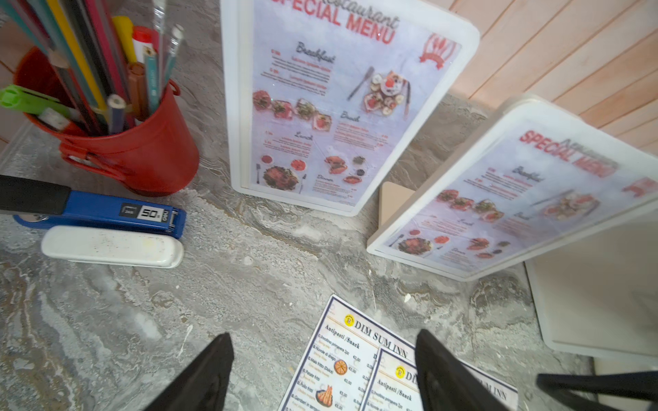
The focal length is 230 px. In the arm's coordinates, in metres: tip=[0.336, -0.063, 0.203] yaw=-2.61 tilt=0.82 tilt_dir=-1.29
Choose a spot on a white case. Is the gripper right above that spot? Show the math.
White case: at (110, 247)
Where the gripper would land: (281, 309)
Gap right in the image ≈ -0.163 m
Gap up in the image ≈ 0.055 m
Image right, in the arm's axes = (cos(yaw), sin(yaw)) = (cos(-2.61), sin(-2.61)) = (-0.862, -0.507)
Image up, in the arm's axes = (-sin(yaw), cos(yaw)) = (0.507, -0.862)
Move = gap right × image right + gap up × image up = -0.163 × (-0.862, -0.507) + 0.055 × (0.507, -0.862) = (0.168, 0.035) m
Goal = tip + move = (0.336, -0.063) + (0.168, 0.035) = (0.504, -0.028) m
Length of the move = √(0.168² + 0.035²) = 0.172 m
Lined up (within 0.02 m)? 0.172 ≥ 0.02, so no
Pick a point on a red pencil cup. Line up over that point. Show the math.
Red pencil cup: at (142, 153)
Where the gripper would land: (281, 309)
Gap right in the image ≈ -0.132 m
Gap up in the image ≈ 0.124 m
Image right, in the arm's axes = (cos(yaw), sin(yaw)) = (cos(-2.61), sin(-2.61)) = (-0.862, -0.507)
Image up, in the arm's axes = (-sin(yaw), cos(yaw)) = (0.507, -0.862)
Move = gap right × image right + gap up × image up = -0.132 × (-0.862, -0.507) + 0.124 × (0.507, -0.862) = (0.177, -0.040) m
Goal = tip + move = (0.336, -0.063) + (0.177, -0.040) = (0.513, -0.103) m
Length of the move = √(0.177² + (-0.040)²) = 0.181 m
Already lined up (within 0.02 m)? 0.181 ≥ 0.02, so no
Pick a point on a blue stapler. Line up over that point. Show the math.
Blue stapler: at (107, 215)
Where the gripper would land: (281, 309)
Gap right in the image ≈ -0.170 m
Gap up in the image ≈ 0.082 m
Image right, in the arm's axes = (cos(yaw), sin(yaw)) = (cos(-2.61), sin(-2.61)) = (-0.862, -0.507)
Image up, in the arm's axes = (-sin(yaw), cos(yaw)) = (0.507, -0.862)
Move = gap right × image right + gap up × image up = -0.170 × (-0.862, -0.507) + 0.082 × (0.507, -0.862) = (0.188, 0.016) m
Goal = tip + move = (0.336, -0.063) + (0.188, 0.016) = (0.524, -0.047) m
Length of the move = √(0.188² + 0.016²) = 0.189 m
Already lined up (within 0.02 m)? 0.189 ≥ 0.02, so no
